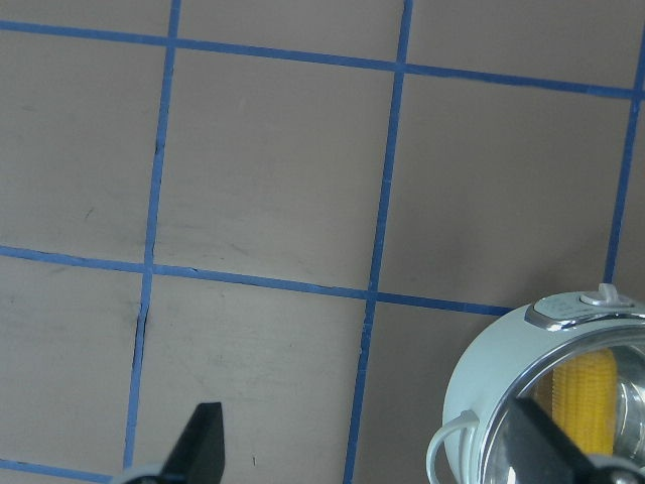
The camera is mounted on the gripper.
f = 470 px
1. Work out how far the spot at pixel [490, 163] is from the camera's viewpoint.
479 millimeters
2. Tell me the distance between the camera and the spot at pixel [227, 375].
498 millimeters
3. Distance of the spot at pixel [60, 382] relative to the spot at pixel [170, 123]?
305 millimeters
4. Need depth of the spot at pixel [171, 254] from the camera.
494 millimeters
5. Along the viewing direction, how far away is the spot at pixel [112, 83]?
488 millimeters
